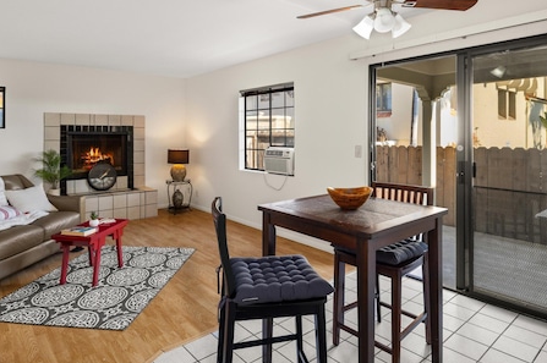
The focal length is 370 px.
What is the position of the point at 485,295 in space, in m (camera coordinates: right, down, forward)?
(1.69, 0.90, 3.02)

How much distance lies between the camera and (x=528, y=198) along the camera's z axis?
9.26 ft

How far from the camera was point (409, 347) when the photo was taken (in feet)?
7.74

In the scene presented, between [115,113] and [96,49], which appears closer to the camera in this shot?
[96,49]

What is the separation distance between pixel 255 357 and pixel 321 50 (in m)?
3.21

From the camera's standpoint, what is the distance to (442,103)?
5270 millimetres

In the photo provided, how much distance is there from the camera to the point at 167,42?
4200 millimetres

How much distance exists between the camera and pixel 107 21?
11.4 ft

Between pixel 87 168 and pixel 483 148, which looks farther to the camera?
pixel 87 168

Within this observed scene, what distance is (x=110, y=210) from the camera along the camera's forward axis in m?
5.62

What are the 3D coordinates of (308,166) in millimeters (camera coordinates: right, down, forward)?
(417, -180, 4382)

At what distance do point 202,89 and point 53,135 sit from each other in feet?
7.74

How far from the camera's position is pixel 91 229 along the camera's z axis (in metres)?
3.42

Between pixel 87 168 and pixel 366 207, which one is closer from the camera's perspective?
pixel 366 207

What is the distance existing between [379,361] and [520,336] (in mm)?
1050

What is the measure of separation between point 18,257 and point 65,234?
0.46 metres

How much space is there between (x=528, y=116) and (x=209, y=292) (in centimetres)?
284

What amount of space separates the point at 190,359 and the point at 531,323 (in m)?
2.36

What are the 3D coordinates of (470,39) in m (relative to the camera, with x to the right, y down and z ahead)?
(1.57, -1.13, 2.91)

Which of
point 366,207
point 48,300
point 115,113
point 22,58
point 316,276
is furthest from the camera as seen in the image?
point 115,113

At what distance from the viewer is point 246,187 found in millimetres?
5428

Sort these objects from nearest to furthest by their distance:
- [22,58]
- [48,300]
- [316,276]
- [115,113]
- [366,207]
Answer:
[316,276] < [366,207] < [48,300] < [22,58] < [115,113]

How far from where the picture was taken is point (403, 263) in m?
2.07
